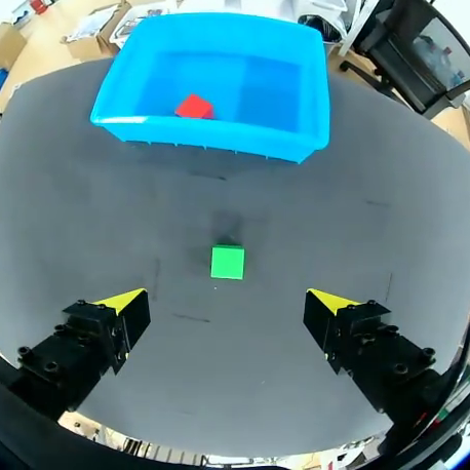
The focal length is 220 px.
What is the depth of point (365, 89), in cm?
24.1
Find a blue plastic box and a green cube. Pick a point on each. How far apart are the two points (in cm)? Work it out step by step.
Blue plastic box: pixel (212, 141), depth ≈ 20.4 cm
Green cube: pixel (229, 262), depth ≈ 19.7 cm
Difference across the image ≈ 11.8 cm
Depth difference = 20.4 - 19.7 = 0.7 cm
Total distance = √(difference across the image² + depth difference²) = √(11.8² + 0.7²) = 11.8 cm
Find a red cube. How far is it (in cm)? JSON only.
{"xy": [194, 107], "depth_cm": 20.3}
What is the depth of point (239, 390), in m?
0.217
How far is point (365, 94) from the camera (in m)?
0.240
